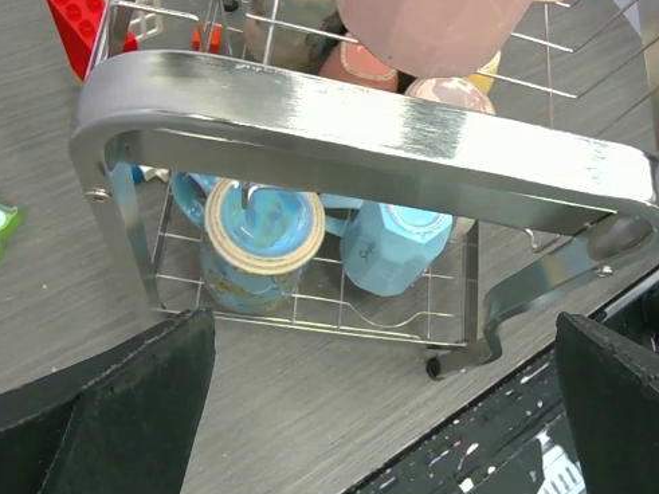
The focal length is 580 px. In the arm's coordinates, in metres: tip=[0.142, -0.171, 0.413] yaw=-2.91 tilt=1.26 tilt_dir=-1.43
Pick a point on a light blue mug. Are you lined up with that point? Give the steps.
Light blue mug: at (395, 236)
Spot straight below the gripper: (256, 431)
Offset right in the picture ≈ 0.081 m
Offset up in the picture ≈ 0.133 m
Picture right, in the arm's axes = (cos(yaw), sin(yaw)) = (cos(-2.91), sin(-2.91)) = (-0.973, -0.230)
Picture up, in the arm's axes = (-sin(yaw), cos(yaw)) = (0.230, -0.973)
Move = offset right * picture right + offset up * picture up = 0.081 * (-0.973, -0.230) + 0.133 * (0.230, -0.973) = (-0.048, -0.148) m
Goal = tip + move = (0.142, -0.171) + (-0.048, -0.148) = (0.094, -0.319) m
Length of the move = sqrt((-0.048)^2 + (-0.148)^2) = 0.156 m
Lined up (within 0.02 m)? 0.156 >= 0.02, so no
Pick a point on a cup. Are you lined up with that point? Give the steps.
Cup: at (261, 243)
Spot straight below the gripper: (256, 431)
Offset right in the picture ≈ -0.019 m
Offset up in the picture ≈ 0.110 m
Picture right, in the arm's axes = (cos(yaw), sin(yaw)) = (cos(-2.91), sin(-2.91)) = (-0.973, -0.230)
Picture up, in the arm's axes = (-sin(yaw), cos(yaw)) = (0.230, -0.973)
Move = offset right * picture right + offset up * picture up = -0.019 * (-0.973, -0.230) + 0.110 * (0.230, -0.973) = (0.044, -0.103) m
Goal = tip + move = (0.142, -0.171) + (0.044, -0.103) = (0.186, -0.274) m
Length of the move = sqrt(0.044^2 + (-0.103)^2) = 0.112 m
Lined up (within 0.02 m)? 0.112 >= 0.02, so no
